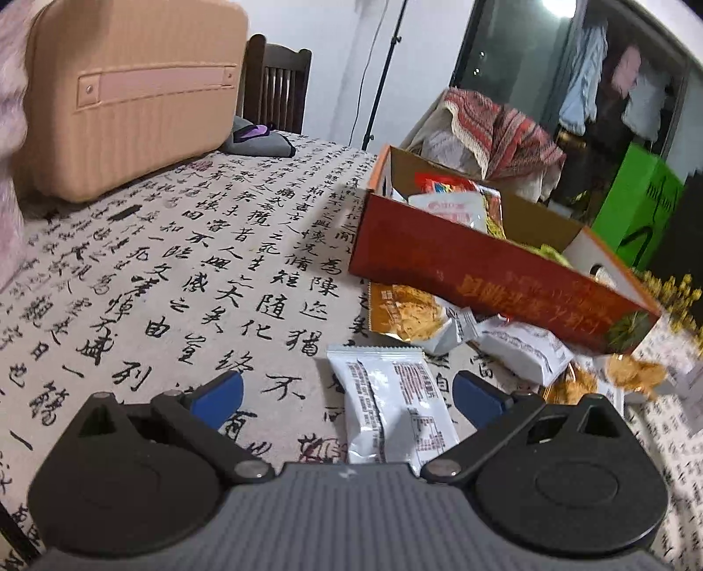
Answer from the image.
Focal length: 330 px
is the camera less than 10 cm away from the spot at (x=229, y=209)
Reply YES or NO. NO
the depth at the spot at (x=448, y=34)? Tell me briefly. It's roughly 135.2 cm from the lens.
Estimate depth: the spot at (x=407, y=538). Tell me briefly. Maybe 4.1 cm.
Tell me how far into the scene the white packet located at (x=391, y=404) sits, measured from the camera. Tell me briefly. 16.1 cm or so.
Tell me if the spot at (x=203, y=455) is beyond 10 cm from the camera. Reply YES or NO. NO
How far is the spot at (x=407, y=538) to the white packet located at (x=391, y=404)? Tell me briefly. They're about 12.1 cm apart.
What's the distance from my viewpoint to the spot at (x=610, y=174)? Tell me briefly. Approximately 256.9 cm.
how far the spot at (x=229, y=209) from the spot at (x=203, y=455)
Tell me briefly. Close to 28.5 cm.
